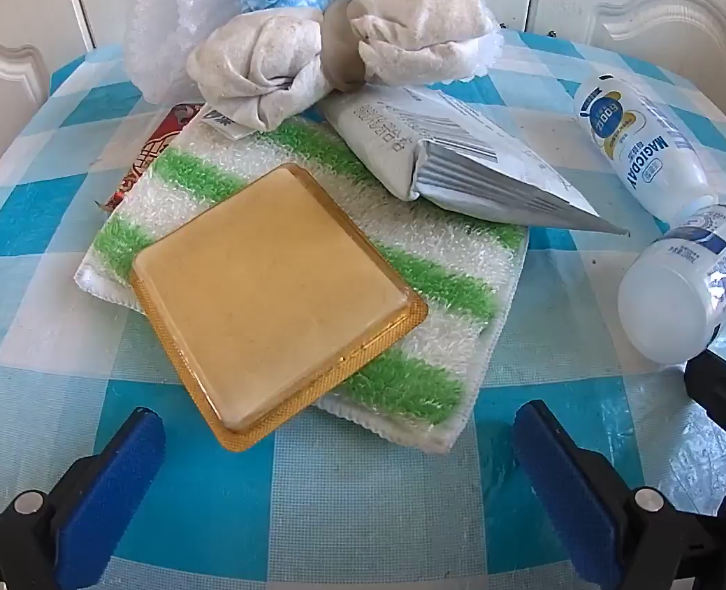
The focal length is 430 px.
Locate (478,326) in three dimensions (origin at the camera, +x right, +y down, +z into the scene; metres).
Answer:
(0.031, 0.008, 0.112)

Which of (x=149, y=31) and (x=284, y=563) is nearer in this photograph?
(x=284, y=563)

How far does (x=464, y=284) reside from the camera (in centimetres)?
11.6

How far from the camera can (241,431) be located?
0.295ft

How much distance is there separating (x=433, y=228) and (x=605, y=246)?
89 millimetres

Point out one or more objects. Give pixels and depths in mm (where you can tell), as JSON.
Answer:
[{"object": "red wrapper", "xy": [149, 154]}, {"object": "grey foil pouch", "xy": [457, 154], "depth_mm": 103}, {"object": "green-striped white cloth", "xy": [436, 280], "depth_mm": 116}, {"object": "amber plastic tray", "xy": [275, 301], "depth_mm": 100}, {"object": "blue checked cloth", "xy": [345, 504], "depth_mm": 102}]

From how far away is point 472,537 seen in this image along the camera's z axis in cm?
9.7

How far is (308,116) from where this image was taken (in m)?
0.136

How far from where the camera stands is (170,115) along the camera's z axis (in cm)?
16.8

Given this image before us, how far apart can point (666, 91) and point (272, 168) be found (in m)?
0.366

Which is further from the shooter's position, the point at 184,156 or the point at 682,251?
the point at 184,156

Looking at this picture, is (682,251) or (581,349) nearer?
(682,251)

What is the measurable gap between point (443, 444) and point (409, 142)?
7.5 cm

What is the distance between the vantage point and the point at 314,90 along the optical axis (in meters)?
0.118

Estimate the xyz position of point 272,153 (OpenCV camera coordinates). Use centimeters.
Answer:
(-2.9, -4.5, 12.9)

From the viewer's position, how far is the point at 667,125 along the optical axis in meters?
0.152

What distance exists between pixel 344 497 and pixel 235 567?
3.5cm

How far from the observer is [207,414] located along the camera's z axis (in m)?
0.092
